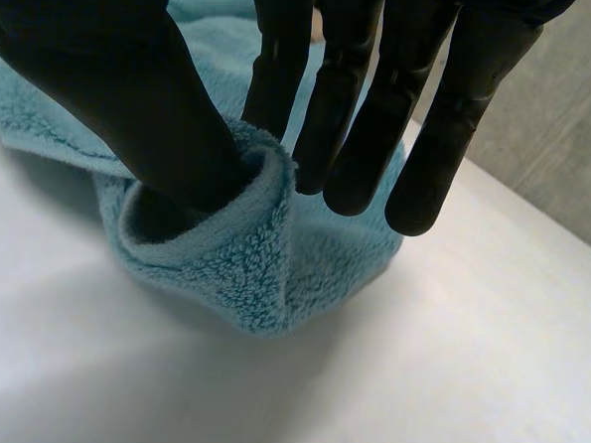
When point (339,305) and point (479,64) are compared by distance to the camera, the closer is point (479,64).
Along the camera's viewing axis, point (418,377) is 0.165 meters out.
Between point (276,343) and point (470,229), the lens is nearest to point (276,343).
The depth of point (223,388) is 0.124 meters.
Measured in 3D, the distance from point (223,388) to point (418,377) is 0.087 meters.
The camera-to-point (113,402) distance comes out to 0.107 meters.
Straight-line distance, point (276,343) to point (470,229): 0.255 meters.
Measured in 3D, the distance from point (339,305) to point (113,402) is 0.101 meters.
